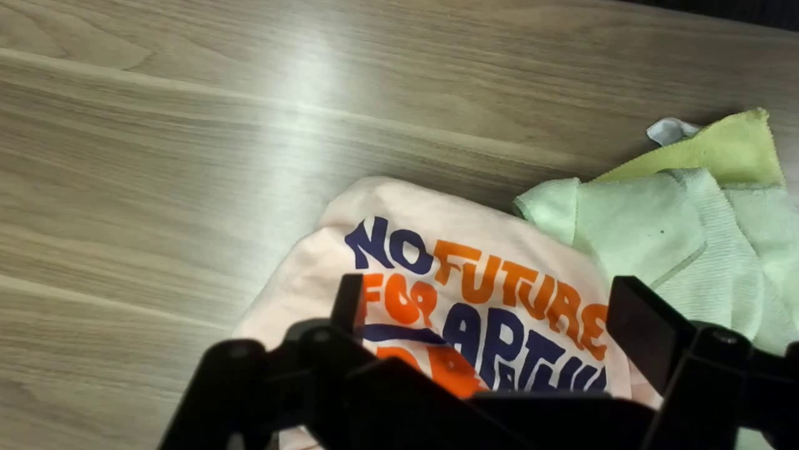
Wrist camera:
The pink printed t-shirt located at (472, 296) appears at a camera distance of 27.7 centimeters.
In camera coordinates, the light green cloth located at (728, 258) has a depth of 28.6 centimeters.
